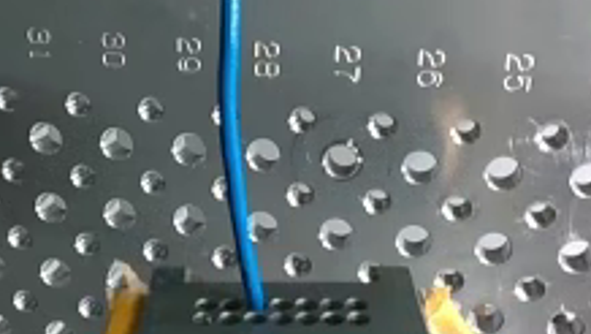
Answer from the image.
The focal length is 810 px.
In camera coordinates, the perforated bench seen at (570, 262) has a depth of 20.7 centimetres.
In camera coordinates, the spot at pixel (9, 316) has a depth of 23.8 centimetres.
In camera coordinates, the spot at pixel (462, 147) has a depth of 20.2 centimetres.
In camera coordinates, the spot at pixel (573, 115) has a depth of 19.6 centimetres.
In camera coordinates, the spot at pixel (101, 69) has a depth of 21.1 centimetres.
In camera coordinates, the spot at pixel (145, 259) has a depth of 22.5 centimetres.
